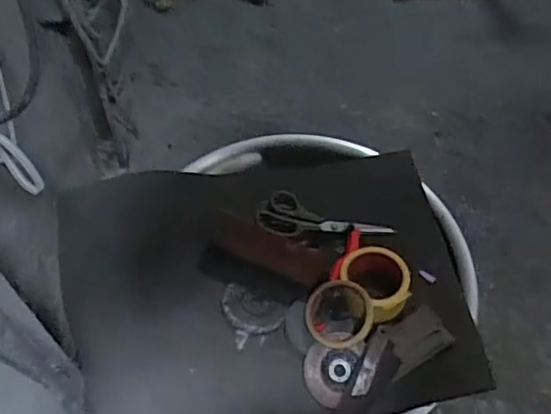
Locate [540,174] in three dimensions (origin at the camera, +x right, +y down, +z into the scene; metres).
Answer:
(0.595, -0.072, 1.315)

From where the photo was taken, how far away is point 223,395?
0.721 metres

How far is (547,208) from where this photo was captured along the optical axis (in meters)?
1.295

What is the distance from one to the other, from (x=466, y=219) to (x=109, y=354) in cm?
83.0

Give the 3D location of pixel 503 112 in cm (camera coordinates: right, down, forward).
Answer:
(52.2, -21.6, 134.3)

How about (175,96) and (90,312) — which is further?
(175,96)

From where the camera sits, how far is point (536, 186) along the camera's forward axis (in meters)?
1.310

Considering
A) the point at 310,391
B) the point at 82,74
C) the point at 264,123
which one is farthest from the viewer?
the point at 264,123

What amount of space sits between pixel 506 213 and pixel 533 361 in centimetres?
31.7

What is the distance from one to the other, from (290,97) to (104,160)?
454 mm

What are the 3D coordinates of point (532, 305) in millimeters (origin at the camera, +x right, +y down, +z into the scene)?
(520, 200, 1190)

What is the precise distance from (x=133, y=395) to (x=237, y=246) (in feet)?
0.733

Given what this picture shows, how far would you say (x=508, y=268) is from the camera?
122.2 centimetres

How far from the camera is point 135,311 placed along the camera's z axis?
73.6 centimetres

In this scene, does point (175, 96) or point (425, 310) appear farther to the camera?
point (175, 96)

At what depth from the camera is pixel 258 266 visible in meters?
0.776

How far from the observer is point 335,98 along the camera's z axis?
1385 millimetres

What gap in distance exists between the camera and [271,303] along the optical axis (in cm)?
77.2

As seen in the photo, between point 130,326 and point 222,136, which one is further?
point 222,136

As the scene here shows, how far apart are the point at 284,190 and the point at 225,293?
0.565ft

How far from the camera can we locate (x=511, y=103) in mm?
1361

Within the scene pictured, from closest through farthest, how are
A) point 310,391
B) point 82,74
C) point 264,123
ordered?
point 310,391 → point 82,74 → point 264,123

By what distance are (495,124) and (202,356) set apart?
91.1 cm
